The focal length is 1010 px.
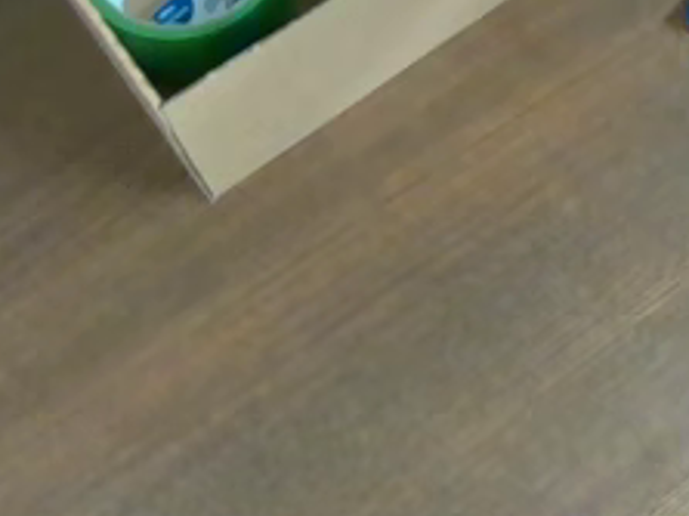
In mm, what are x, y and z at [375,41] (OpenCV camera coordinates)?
(13, -89, 407)

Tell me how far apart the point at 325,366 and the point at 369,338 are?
0.021 metres

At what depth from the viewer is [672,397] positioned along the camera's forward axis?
1.341 feet

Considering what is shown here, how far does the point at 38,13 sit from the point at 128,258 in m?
0.130

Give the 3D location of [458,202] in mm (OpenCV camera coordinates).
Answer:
(51, -25, 437)

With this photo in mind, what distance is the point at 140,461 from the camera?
0.421 m

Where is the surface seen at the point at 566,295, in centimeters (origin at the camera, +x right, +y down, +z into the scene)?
(9.5, 1.5, 42.3)

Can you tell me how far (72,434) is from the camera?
426 mm

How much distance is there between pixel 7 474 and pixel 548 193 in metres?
0.252

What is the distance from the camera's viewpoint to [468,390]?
0.416 meters

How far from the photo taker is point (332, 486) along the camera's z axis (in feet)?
1.350

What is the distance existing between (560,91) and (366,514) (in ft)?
0.663

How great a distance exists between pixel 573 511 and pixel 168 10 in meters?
0.276

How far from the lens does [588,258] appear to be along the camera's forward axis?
426 millimetres

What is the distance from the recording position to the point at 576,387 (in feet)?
1.355

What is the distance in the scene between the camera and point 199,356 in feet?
1.408

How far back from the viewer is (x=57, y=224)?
1.476 ft

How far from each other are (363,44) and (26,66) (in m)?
0.168
